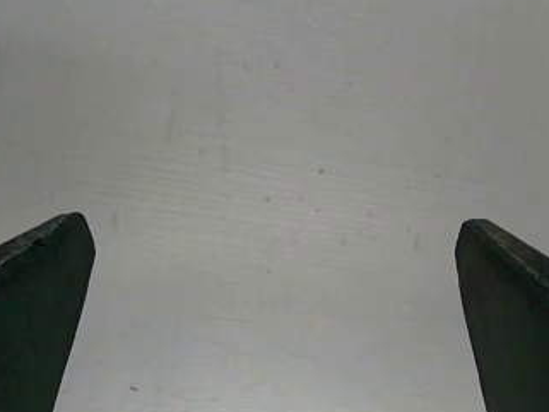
Input: Give the depth of the spot at pixel (218, 270) relative to the camera. In inches, please. Use a full sentence.
Output: Looking through the camera, the spot at pixel (218, 270) is about 13.7 in away.
Input: Give the depth of the spot at pixel (491, 382) relative to the camera. In inches, please. Use a full sentence.
Output: Looking through the camera, the spot at pixel (491, 382) is about 5.0 in away.
Input: Give the depth of the spot at pixel (156, 113) relative to the camera. In inches, please. Use a full sentence.
Output: Looking through the camera, the spot at pixel (156, 113) is about 13.6 in away.
Input: Give the depth of the spot at pixel (389, 123) relative to the camera. In inches, please. Use a full sentence.
Output: Looking through the camera, the spot at pixel (389, 123) is about 15.1 in away.
